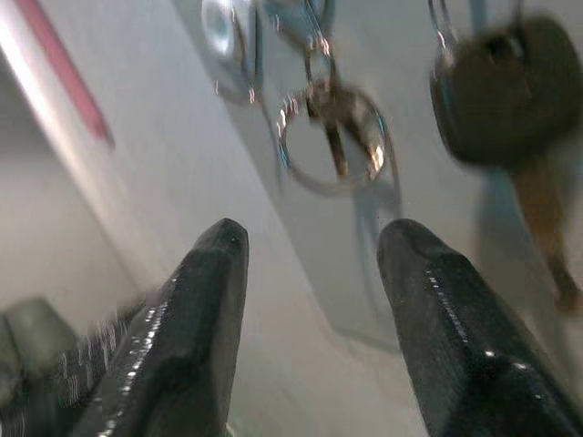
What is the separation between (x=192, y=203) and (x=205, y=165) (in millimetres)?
102

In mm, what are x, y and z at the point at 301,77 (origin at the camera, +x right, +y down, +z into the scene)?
(5, -60, 162)

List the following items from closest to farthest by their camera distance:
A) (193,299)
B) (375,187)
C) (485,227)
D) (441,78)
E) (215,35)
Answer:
(193,299) < (441,78) < (485,227) < (375,187) < (215,35)

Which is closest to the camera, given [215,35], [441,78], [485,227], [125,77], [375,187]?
[441,78]

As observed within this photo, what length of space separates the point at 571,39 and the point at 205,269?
0.099m

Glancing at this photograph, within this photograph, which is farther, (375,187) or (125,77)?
(125,77)

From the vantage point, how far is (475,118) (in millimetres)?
88

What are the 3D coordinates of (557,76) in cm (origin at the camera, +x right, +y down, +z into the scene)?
(5.7, -3.0, 7.9)

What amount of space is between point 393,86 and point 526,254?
69 mm

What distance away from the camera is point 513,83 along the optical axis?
0.082 metres

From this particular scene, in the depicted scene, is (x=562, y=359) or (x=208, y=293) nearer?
(x=208, y=293)

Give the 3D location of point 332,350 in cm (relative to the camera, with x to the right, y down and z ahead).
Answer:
(3.4, 10.8, 29.4)

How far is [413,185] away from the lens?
0.140 metres

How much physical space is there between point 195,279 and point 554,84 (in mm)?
85

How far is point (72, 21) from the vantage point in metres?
0.427

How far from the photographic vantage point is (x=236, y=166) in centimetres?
27.4

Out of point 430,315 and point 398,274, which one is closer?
point 430,315

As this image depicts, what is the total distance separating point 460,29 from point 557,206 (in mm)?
55

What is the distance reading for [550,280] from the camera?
0.369 feet

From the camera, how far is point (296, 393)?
44.6 centimetres

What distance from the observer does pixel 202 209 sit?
0.399 meters

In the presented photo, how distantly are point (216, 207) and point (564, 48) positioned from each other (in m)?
0.309

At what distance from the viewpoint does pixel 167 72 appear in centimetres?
29.5
